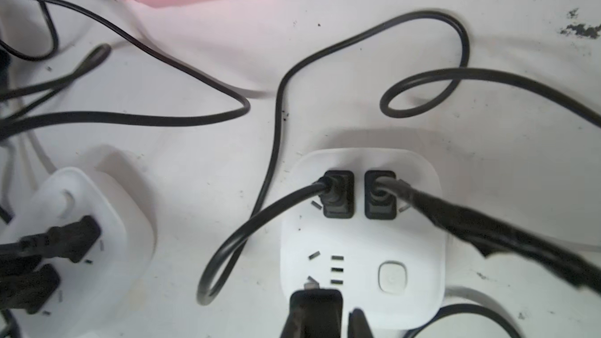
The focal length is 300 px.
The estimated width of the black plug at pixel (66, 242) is 2.1 cm.
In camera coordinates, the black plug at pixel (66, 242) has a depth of 19.3 cm.
